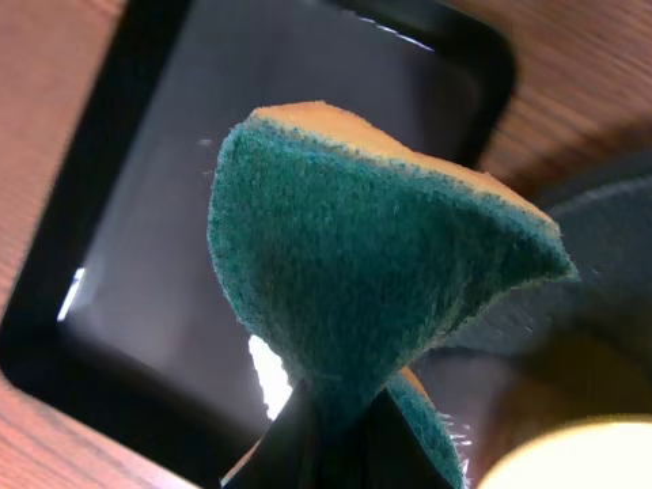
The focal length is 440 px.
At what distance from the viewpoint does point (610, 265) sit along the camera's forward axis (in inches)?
9.21

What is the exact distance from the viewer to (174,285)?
10.58 inches

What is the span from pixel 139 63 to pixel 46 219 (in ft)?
0.31

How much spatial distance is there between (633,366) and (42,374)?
1.102 feet

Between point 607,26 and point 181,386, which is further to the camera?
point 181,386

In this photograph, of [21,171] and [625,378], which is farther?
[21,171]

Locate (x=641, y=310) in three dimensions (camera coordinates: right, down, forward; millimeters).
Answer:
(174, 36, 234)

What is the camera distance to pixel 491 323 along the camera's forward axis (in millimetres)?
246

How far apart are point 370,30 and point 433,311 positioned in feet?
0.67

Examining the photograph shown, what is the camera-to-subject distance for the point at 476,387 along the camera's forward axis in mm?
251

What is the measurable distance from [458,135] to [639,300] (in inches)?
5.30

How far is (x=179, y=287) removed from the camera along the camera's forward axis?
268mm

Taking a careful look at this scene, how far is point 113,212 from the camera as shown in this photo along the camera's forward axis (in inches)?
10.55

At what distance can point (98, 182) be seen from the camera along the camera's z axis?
25.4cm

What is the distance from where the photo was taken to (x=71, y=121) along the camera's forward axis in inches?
10.55

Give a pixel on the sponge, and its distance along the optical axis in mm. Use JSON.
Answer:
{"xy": [364, 258], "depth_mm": 77}

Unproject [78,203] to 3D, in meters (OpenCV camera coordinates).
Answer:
(-0.137, -0.023, 0.248)

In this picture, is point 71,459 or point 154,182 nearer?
point 154,182
